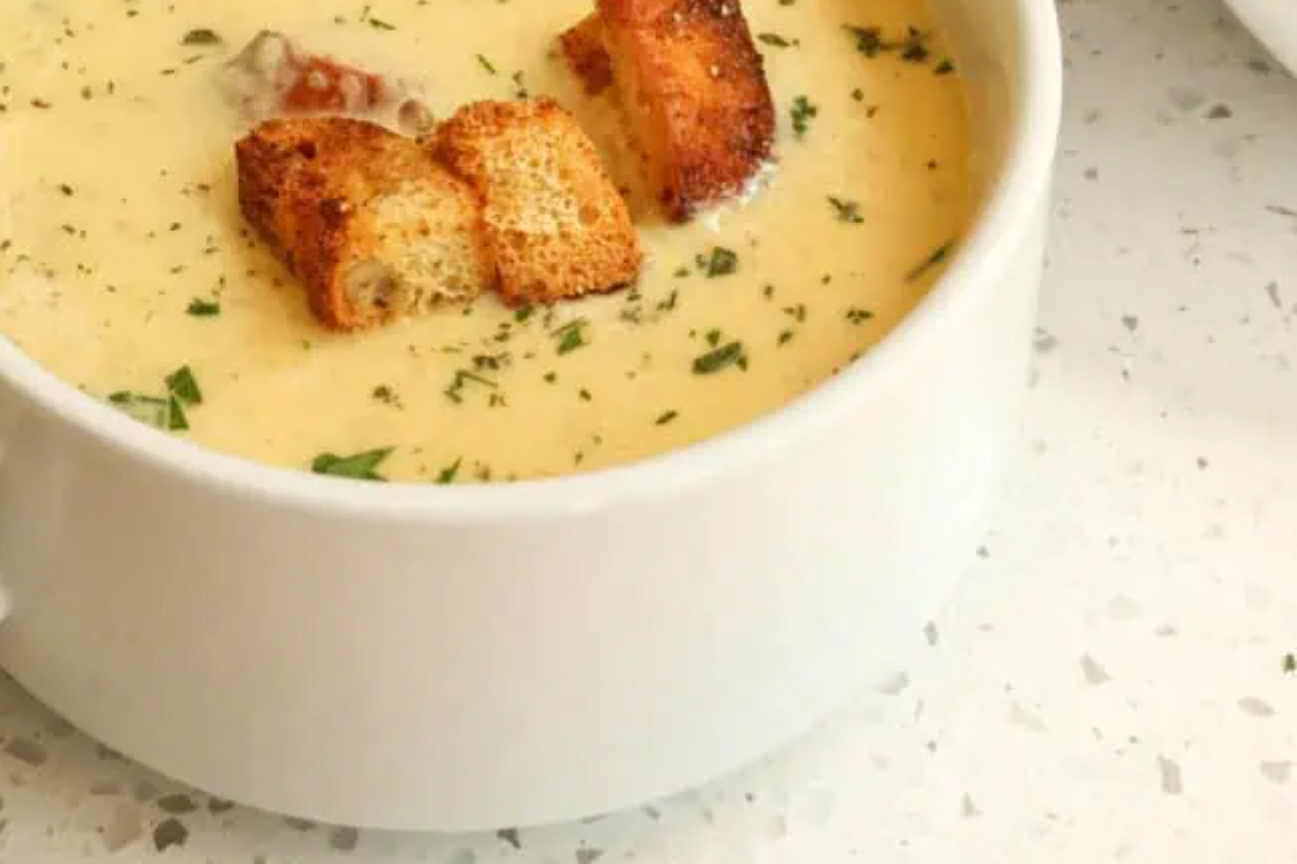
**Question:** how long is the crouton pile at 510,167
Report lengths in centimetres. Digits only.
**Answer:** 5.2

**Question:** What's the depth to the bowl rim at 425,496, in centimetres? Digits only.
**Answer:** 36.4

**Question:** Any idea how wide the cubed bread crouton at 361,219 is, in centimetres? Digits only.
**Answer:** 1.9

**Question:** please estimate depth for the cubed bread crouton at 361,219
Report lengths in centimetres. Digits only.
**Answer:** 39.3

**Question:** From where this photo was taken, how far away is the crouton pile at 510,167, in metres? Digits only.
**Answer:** 0.400

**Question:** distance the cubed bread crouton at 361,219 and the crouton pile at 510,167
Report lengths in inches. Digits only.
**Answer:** 0.7

